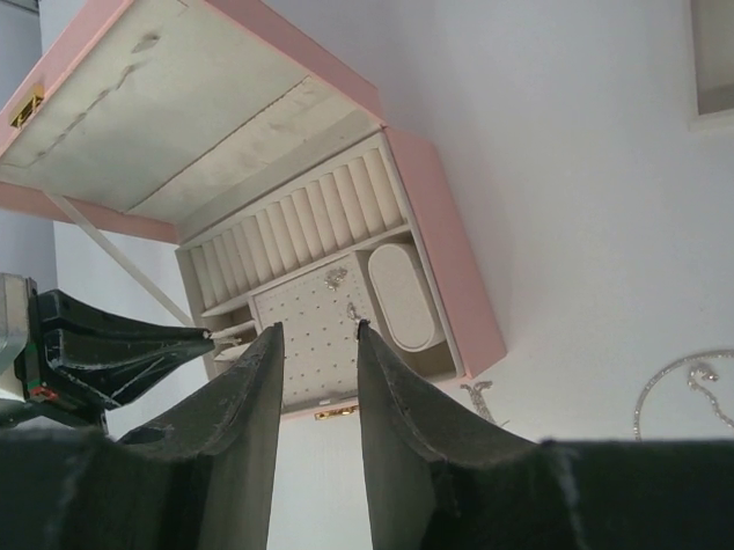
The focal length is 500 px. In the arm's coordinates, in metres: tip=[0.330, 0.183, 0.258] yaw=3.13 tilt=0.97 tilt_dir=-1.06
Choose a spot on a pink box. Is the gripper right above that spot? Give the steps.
Pink box: pixel (185, 118)
Where the gripper would land: (528, 274)
Error right in the picture: about -0.173 m
Error up in the picture: about 0.101 m
Picture right, in the arm's axes = (cos(yaw), sin(yaw)) = (cos(3.13), sin(3.13)) = (-1.000, 0.012)
Picture up, in the arm's axes = (-sin(yaw), cos(yaw)) = (-0.012, -1.000)
Move = error right * picture right + error up * picture up = -0.173 * (-1.000, 0.012) + 0.101 * (-0.012, -1.000) = (0.172, -0.103) m
Target = tip + move = (0.330, 0.183) + (0.172, -0.103) = (0.502, 0.080) m
Distance to move = sqrt(0.172^2 + (-0.103)^2) = 0.200 m
Lined up (within 0.02 m)? 0.200 >= 0.02, so no
